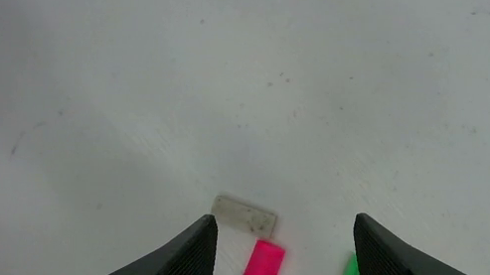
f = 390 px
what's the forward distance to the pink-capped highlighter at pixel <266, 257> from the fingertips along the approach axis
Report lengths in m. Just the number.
0.064

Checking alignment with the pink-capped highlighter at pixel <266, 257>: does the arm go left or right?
left

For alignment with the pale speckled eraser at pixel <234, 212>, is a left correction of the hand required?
Yes.

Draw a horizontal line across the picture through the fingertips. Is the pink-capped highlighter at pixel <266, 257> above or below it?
Below.

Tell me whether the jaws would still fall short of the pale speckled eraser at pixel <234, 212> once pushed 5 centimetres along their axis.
Yes.

